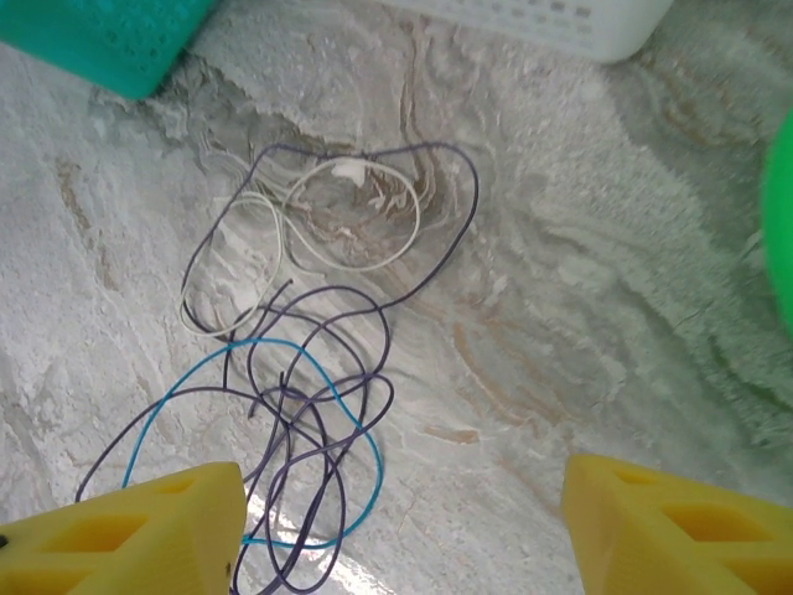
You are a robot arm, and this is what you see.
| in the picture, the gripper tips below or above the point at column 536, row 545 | above |
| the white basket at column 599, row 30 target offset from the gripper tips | right 8.3 centimetres, then up 8.8 centimetres, then forward 15.8 centimetres |
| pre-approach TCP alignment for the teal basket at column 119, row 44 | left 15.9 centimetres, then up 8.7 centimetres |
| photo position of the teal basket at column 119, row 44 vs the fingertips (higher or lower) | higher |
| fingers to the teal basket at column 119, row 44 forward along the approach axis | 24.1 centimetres |
